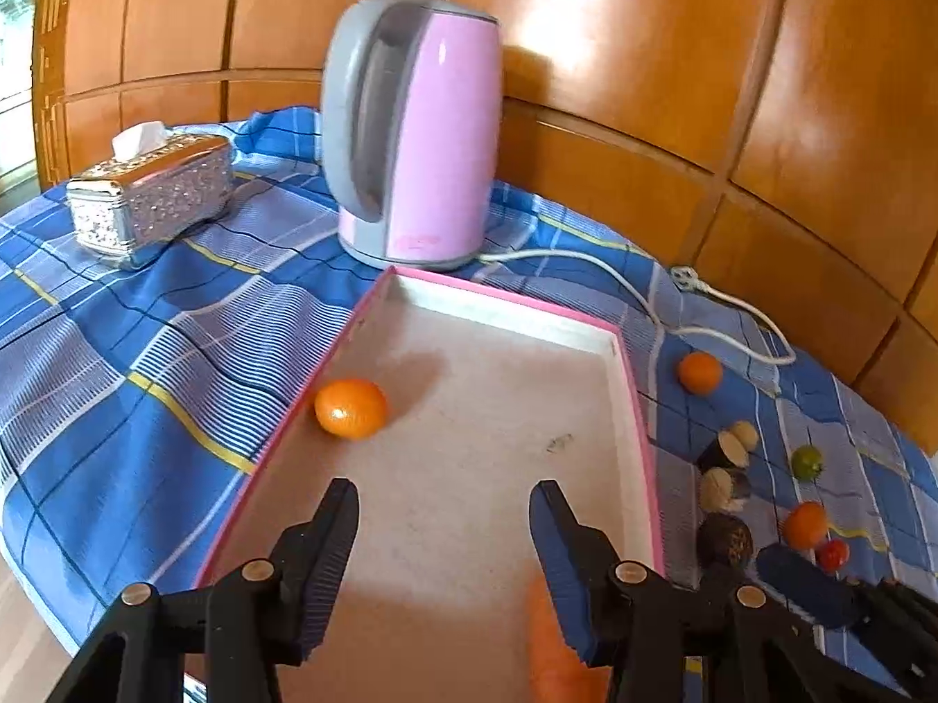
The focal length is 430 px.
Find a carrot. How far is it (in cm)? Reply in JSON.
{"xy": [567, 692], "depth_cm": 11.5}
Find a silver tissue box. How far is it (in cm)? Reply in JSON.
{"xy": [127, 208], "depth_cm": 28.9}
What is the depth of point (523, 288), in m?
0.37
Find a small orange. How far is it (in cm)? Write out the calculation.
Pixel: (351, 408)
Edge pixels: (314, 408), (387, 408)
Apparent size = 387 - 314 = 73 px
Real size: about 3.8 cm
Distance = focal length * real size / apparent size = 430 * 3.8 / 73 = 22.4 cm
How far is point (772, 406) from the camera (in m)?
0.35
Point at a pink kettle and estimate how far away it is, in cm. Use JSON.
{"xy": [412, 64], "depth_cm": 25.3}
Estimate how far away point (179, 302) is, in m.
0.29
